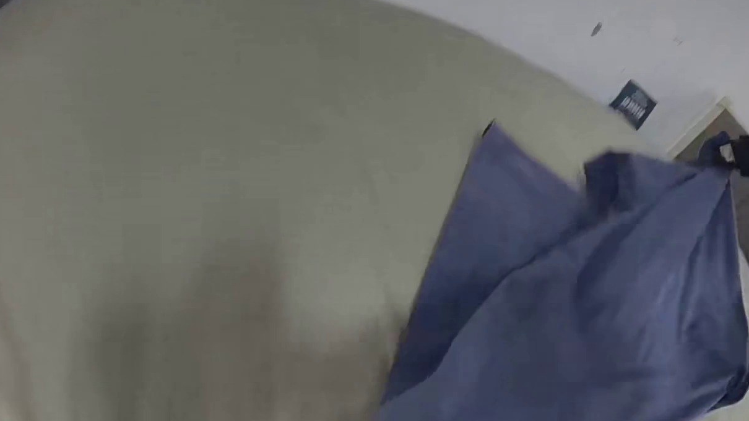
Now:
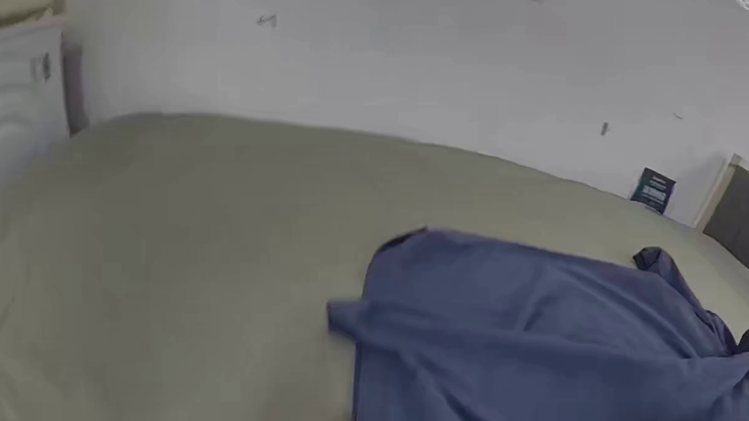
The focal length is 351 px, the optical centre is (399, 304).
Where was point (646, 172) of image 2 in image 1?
[630, 84]
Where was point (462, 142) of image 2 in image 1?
[438, 11]
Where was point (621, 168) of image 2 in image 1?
[605, 74]
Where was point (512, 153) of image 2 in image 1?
[492, 32]
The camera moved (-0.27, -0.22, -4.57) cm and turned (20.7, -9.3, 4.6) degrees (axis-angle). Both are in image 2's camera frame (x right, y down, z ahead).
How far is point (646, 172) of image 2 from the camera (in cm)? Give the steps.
Match in image 1: (630, 84)
Lens distortion: too large to triangulate
Depth ≈ 94.2 cm
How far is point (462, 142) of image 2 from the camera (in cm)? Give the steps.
Match in image 1: (438, 11)
Lens distortion: too large to triangulate
Depth ≈ 89.0 cm
